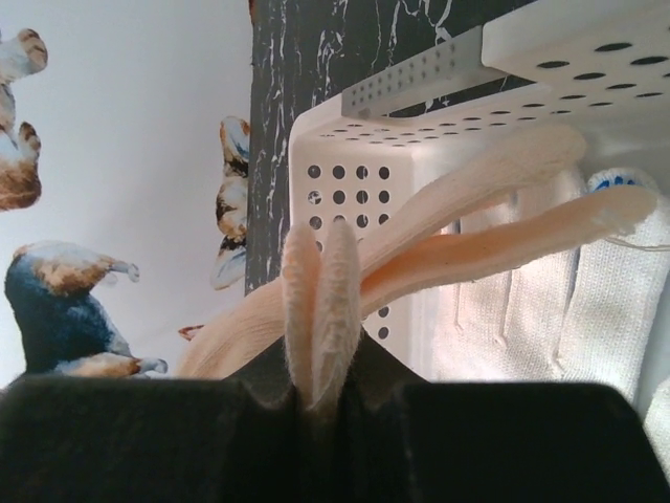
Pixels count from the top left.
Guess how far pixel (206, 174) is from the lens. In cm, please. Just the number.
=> 64.4
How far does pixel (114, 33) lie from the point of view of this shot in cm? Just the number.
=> 52.0
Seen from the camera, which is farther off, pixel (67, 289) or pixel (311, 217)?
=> pixel (67, 289)
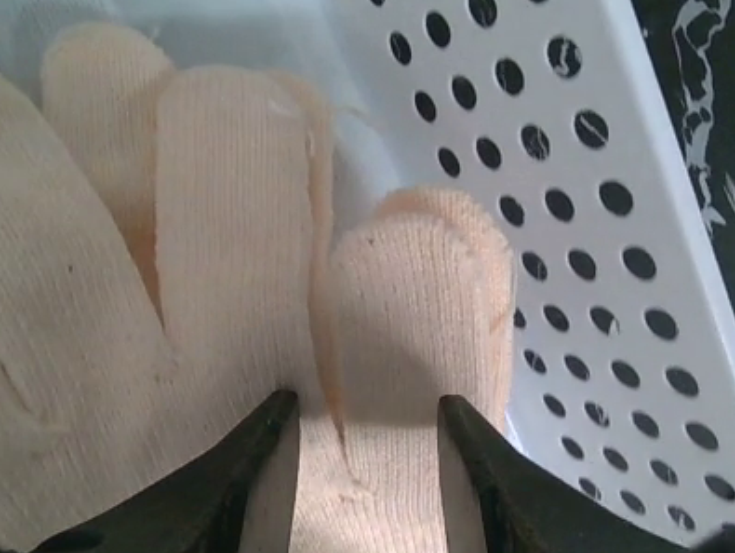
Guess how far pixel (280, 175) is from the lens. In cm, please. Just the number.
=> 15.0
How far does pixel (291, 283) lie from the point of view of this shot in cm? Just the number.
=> 14.9
